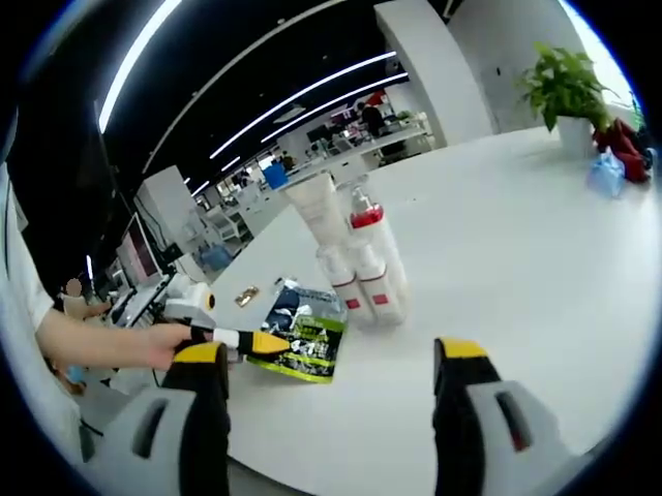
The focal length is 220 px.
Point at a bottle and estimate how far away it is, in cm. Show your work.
Position in the image: (341, 274)
Edges: (335, 290), (357, 278)
Size in pixels = sqrt((357 - 335)**2 + (290 - 278)**2) = 25 px
True size ~ 2.7 cm
Distance from the camera = focal length * true size / size in pixels = 220 * 2.7 / 25 = 23.8 cm
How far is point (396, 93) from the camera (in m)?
4.46
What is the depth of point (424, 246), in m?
0.35
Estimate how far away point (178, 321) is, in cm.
22.7
